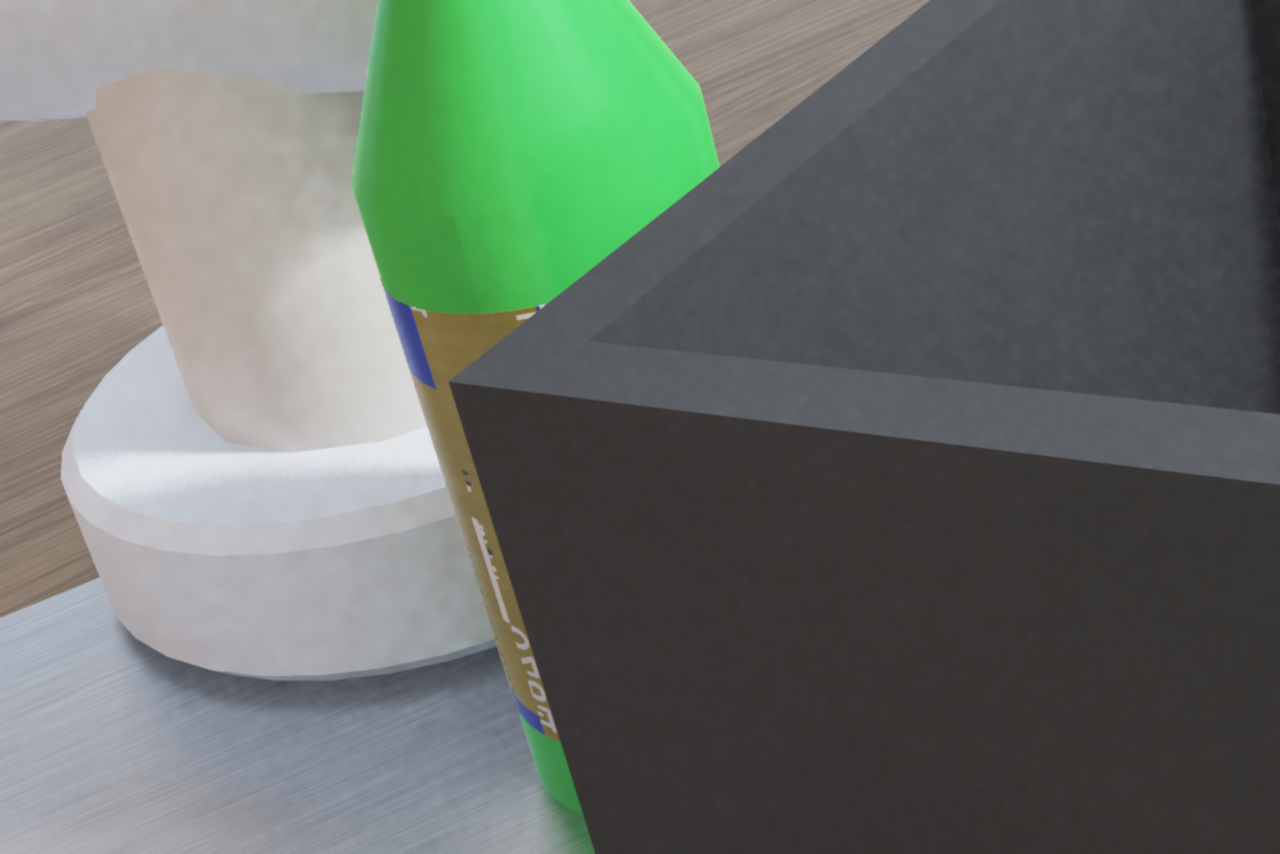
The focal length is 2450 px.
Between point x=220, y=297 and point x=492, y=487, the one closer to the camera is point x=492, y=487.
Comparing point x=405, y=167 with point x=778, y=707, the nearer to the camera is point x=778, y=707.
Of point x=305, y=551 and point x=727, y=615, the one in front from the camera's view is point x=727, y=615.
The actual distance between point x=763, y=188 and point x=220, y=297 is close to 17.8 cm.
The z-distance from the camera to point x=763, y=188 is 30.4 cm.
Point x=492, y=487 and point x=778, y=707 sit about 4.2 cm from each other.
